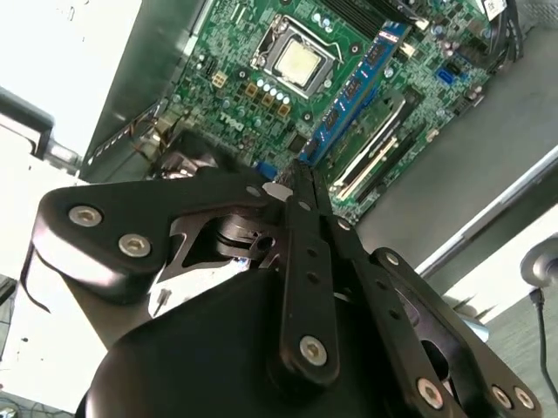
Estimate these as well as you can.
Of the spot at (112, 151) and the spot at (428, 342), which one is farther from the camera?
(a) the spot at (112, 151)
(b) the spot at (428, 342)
a
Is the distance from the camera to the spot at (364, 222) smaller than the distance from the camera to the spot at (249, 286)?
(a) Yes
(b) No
b
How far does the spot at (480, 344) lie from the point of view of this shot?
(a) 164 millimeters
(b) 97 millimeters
b
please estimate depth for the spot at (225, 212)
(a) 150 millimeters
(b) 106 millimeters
b
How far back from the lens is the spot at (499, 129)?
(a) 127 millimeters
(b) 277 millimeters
b
